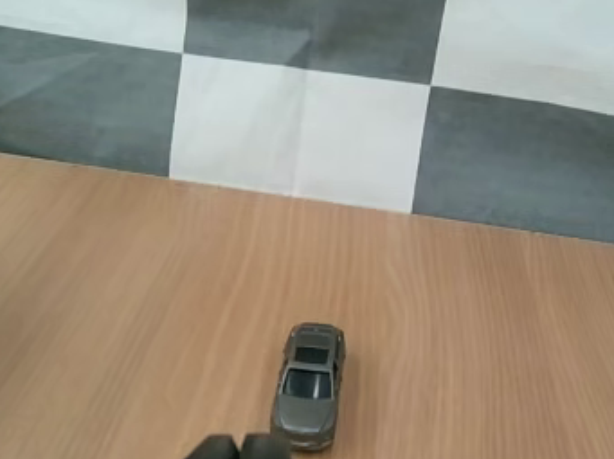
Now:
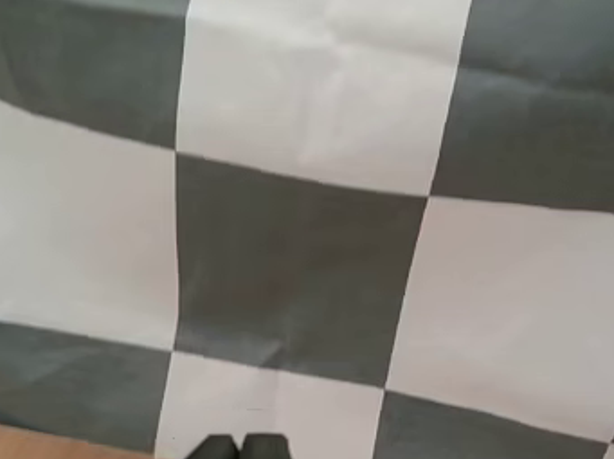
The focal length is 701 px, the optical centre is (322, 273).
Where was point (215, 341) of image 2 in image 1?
[231, 38]
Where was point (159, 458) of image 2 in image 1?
[175, 178]
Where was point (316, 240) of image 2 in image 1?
out of view
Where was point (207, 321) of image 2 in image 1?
[222, 13]
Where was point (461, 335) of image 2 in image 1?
[523, 1]
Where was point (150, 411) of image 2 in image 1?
[161, 125]
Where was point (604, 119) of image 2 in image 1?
out of view
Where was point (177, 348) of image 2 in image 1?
[188, 49]
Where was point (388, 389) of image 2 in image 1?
[434, 85]
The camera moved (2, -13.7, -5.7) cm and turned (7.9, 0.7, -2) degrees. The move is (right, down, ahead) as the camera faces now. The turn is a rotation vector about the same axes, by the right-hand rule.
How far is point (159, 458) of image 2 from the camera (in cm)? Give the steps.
In image 1: (175, 178)
Lens distortion: small
With the camera's turn undone = (175, 178) rotated by (-7.9, -0.7, 2) degrees = (169, 270)
Shift in y = 270 - 458 = -188 px
Pixels from centre = 270 - 273 = -3 px
Depth = (focal length * move down - pixels from centre * move ahead) / shift = (701 * (-13.7) - (-3) * (-5.7)) / (-188) = (-9603.7 - 17.1) / (-188) = -9620.8 / (-188) = 51.2 cm
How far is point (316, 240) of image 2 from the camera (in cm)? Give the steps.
In image 1: out of view, so can't triangulate
Estimated depth ≈ 44.9 cm
